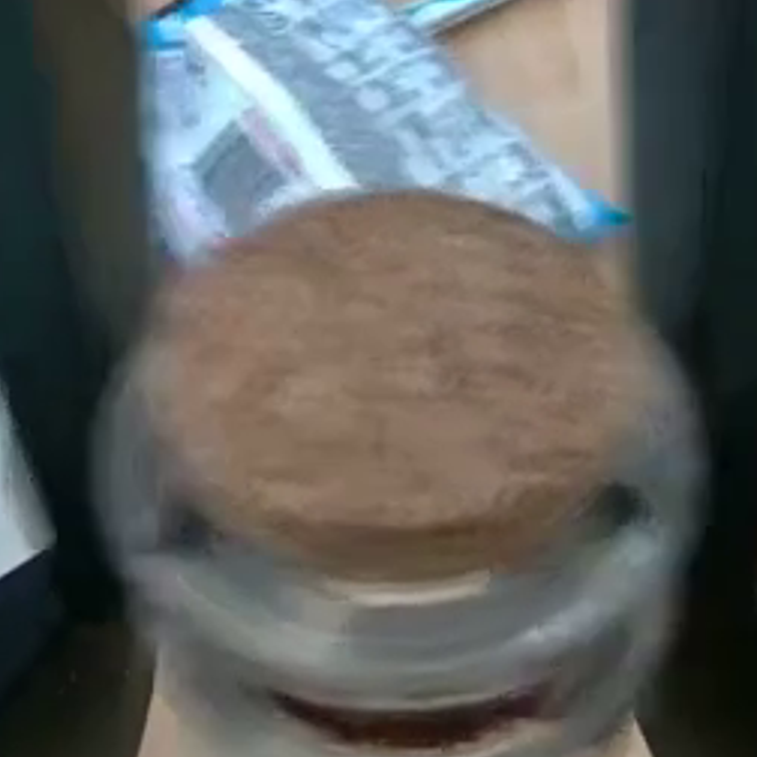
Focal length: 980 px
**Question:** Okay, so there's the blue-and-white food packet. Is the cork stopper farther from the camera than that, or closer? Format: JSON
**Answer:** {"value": "closer"}

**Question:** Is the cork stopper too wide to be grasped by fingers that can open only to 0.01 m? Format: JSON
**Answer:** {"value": true}

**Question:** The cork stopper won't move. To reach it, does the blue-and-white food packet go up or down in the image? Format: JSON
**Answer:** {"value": "down"}

